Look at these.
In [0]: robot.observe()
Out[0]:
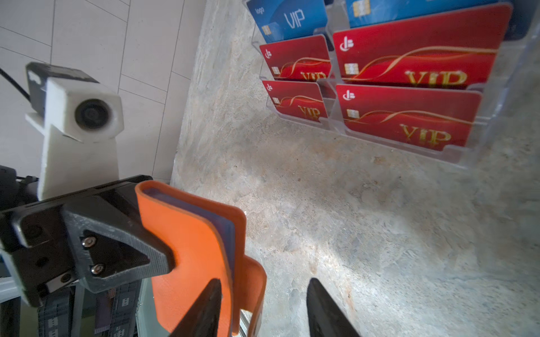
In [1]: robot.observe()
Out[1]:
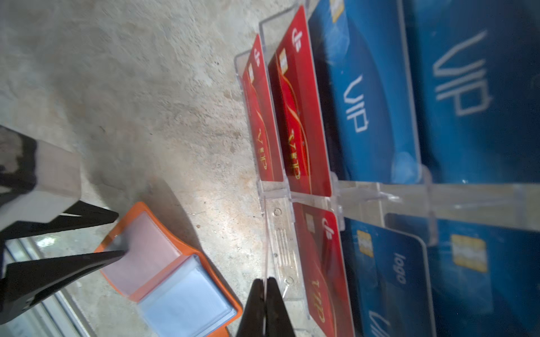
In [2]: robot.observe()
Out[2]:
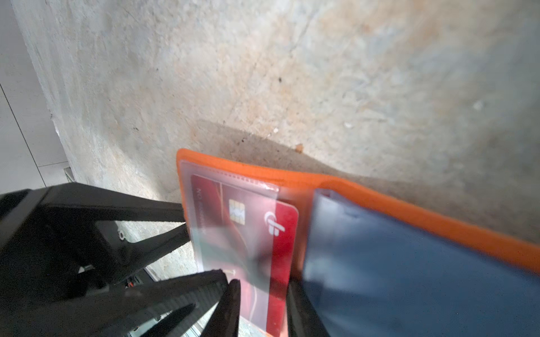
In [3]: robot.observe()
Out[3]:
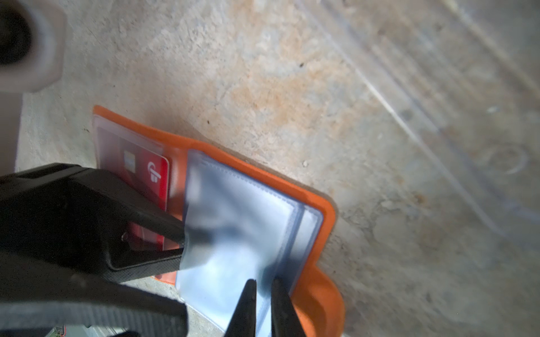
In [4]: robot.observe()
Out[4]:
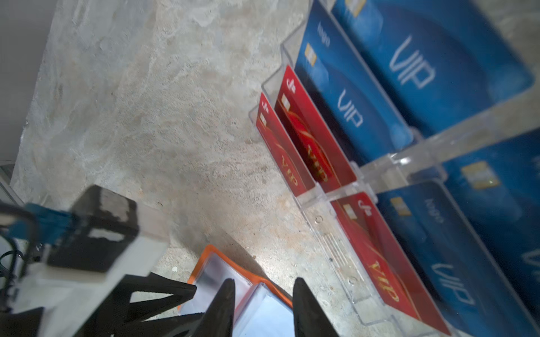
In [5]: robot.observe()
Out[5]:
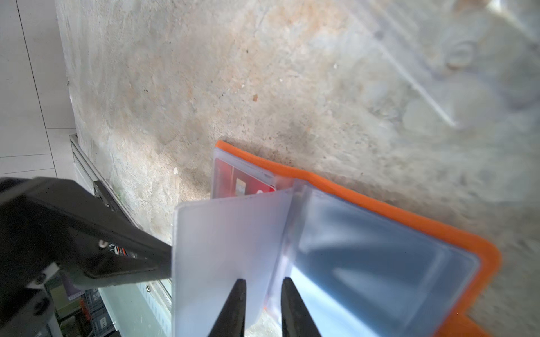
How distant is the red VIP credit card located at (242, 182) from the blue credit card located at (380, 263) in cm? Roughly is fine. 9 cm
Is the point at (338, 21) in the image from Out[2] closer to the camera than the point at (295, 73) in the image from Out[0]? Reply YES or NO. YES
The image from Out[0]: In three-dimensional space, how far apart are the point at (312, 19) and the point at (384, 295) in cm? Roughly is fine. 22 cm
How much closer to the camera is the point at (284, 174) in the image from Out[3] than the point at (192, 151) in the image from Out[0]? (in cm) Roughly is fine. 43 cm
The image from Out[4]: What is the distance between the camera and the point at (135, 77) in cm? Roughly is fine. 27 cm
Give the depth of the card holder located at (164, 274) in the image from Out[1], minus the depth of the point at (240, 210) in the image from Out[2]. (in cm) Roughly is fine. 12 cm
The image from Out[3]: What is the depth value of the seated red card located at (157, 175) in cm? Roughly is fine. 10 cm
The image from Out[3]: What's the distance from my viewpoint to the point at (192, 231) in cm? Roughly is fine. 11 cm
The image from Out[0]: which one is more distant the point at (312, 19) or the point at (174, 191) the point at (312, 19)
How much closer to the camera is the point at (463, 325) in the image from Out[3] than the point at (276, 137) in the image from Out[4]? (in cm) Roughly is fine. 11 cm
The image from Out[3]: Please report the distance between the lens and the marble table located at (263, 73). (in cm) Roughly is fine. 8 cm
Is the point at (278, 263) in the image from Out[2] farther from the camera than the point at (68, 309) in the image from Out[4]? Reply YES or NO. NO
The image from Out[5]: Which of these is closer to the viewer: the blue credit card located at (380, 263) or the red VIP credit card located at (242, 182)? the blue credit card
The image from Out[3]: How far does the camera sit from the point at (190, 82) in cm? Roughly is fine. 10 cm
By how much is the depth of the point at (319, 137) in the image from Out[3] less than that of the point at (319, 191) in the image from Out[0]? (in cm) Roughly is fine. 14 cm
